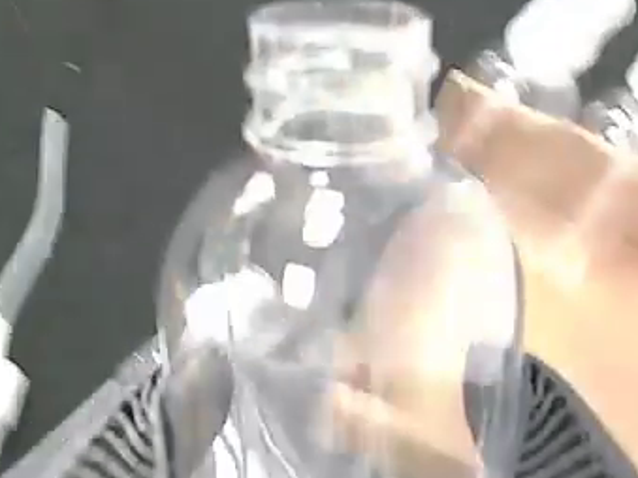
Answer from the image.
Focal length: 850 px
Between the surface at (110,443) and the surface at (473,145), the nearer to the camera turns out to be the surface at (110,443).
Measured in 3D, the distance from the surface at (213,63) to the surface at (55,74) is 0.065 m.
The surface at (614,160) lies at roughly 0.349 m from the camera.
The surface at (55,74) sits 0.369 m from the camera.
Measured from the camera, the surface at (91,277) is 0.329 m away.
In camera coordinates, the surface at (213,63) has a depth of 0.379 m.
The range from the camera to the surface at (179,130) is 0.361 m.
